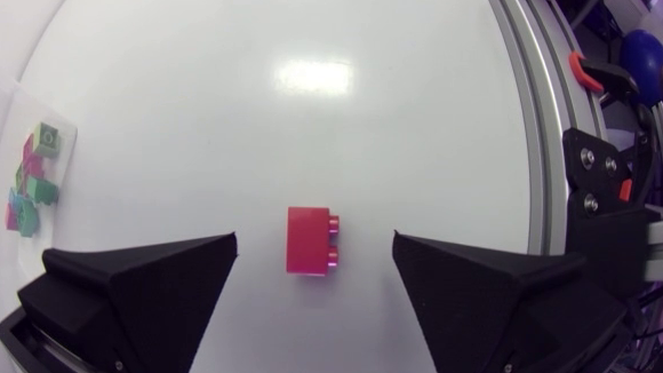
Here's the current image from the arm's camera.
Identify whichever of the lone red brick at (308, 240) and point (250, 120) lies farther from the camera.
point (250, 120)
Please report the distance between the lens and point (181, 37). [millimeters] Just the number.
175
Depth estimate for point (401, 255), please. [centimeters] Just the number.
10.3
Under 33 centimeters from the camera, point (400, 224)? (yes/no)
Yes
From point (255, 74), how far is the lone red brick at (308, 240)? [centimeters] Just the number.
12.2
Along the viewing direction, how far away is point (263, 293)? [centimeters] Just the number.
14.3
